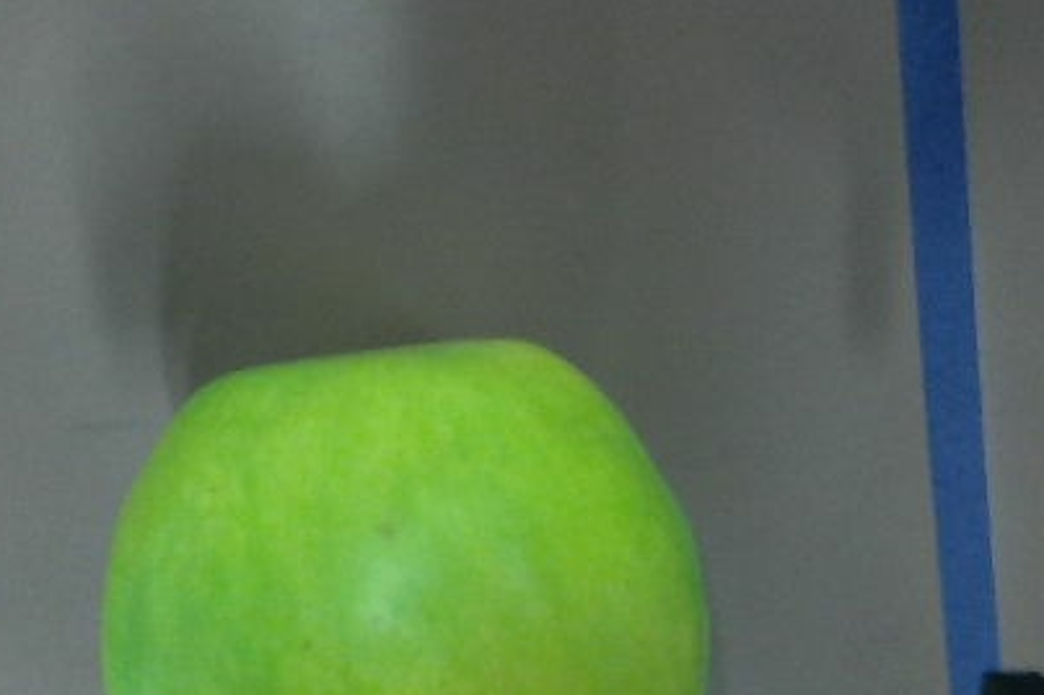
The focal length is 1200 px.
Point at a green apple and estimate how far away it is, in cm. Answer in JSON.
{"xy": [415, 558], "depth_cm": 15.2}
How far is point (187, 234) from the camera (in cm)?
18.7
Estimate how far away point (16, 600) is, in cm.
20.3
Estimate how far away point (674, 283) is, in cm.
19.3
